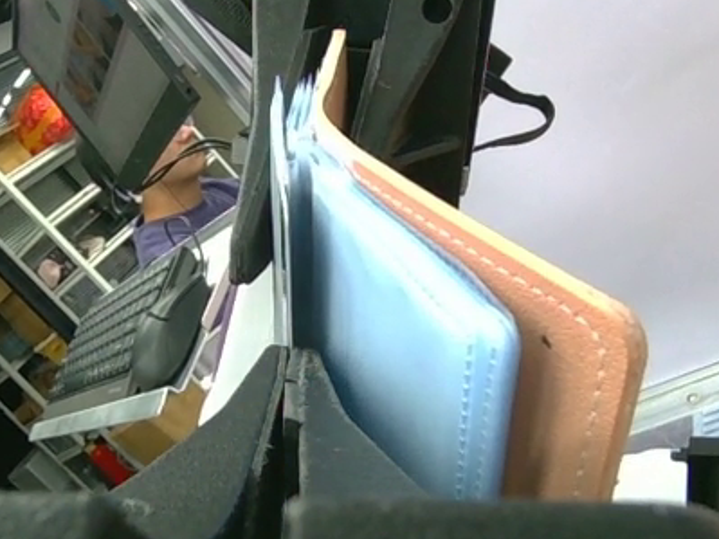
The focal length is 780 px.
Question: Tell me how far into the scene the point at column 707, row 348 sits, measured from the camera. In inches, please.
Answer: ~28.3 in

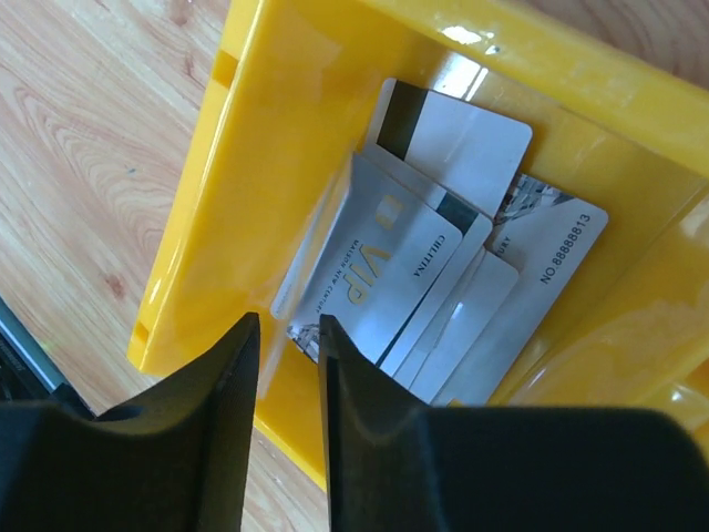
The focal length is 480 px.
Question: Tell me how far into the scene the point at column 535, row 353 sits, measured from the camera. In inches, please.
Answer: ~6.6 in

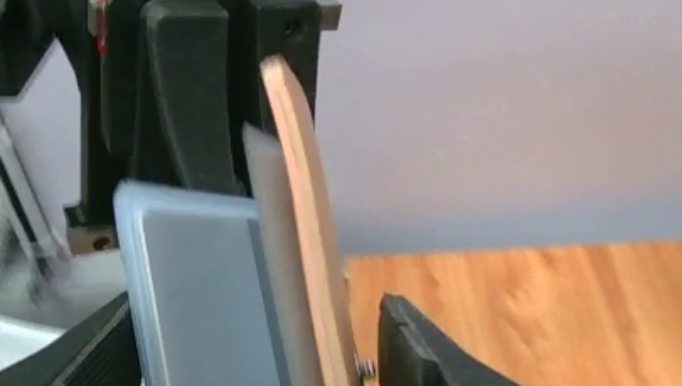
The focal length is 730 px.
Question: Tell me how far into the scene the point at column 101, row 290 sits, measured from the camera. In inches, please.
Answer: ~29.4 in

